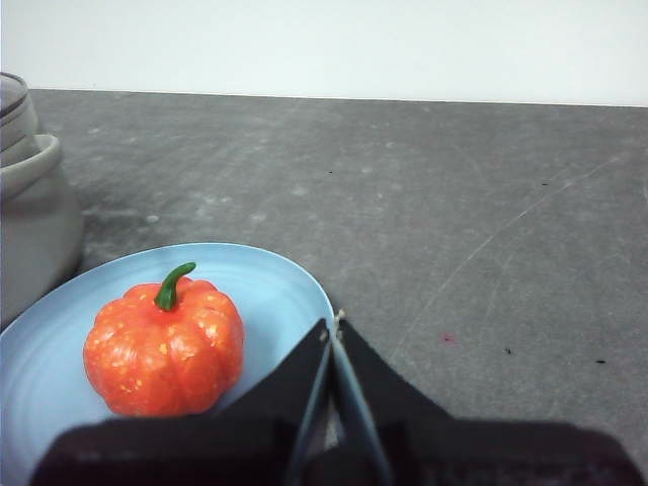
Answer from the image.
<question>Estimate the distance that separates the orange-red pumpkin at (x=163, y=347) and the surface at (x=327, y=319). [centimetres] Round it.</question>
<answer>10 centimetres.</answer>
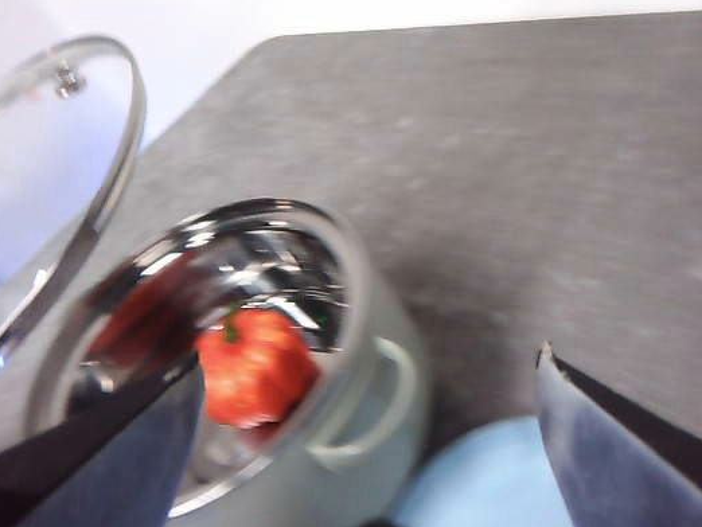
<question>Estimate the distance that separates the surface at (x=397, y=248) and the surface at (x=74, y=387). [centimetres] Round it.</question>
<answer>29 centimetres.</answer>
